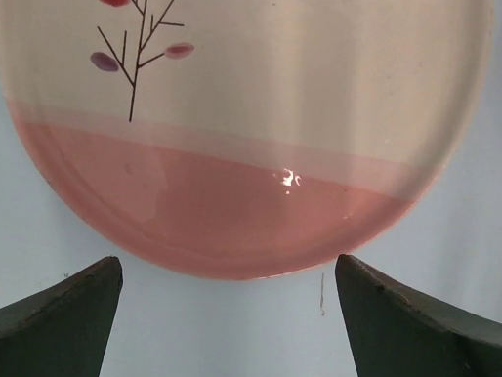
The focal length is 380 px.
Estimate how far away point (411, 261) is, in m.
0.199
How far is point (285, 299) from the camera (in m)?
0.207
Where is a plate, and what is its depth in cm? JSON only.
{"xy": [240, 131], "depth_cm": 17.7}
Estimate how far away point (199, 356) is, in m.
0.218
